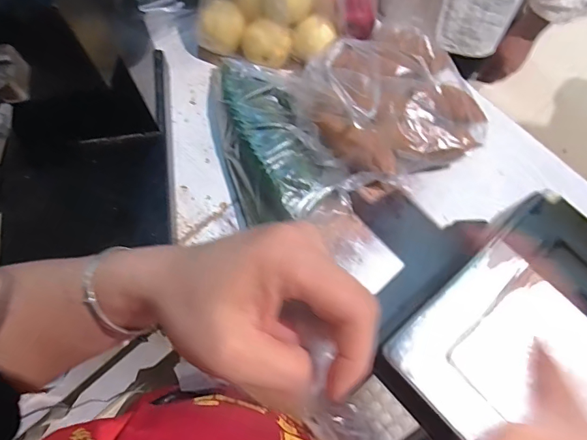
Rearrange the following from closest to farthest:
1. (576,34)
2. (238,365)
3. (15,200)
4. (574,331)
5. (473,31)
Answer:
(238,365), (574,331), (15,200), (473,31), (576,34)

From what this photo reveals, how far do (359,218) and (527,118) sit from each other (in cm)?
133.3

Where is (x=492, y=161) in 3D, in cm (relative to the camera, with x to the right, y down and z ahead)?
(32.5, -9.6, 71.2)

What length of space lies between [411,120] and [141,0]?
50.7 cm

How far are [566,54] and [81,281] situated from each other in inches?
81.66

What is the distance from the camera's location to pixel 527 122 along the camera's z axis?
167.4cm

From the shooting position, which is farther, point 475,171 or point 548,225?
point 475,171

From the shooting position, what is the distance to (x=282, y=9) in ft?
2.09

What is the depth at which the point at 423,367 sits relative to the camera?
47.0cm

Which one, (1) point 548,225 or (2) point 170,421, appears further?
(1) point 548,225

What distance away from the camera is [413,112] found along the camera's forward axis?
65.0 centimetres

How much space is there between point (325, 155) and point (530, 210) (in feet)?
0.92

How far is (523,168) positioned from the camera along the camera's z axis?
70.9cm

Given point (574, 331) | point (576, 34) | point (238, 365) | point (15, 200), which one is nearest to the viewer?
point (238, 365)

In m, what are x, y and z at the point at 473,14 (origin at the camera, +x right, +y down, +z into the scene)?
(0.295, -0.337, 0.710)

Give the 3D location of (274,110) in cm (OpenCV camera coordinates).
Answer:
(-3.0, -17.5, 67.5)

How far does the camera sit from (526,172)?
0.71m

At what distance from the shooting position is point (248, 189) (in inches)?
25.29

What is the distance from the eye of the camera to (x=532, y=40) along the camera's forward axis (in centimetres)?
76.8

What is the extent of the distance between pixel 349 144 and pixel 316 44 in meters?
0.18

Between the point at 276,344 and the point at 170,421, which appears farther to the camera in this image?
the point at 170,421

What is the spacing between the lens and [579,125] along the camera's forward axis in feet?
5.21

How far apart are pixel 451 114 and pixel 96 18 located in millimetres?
554
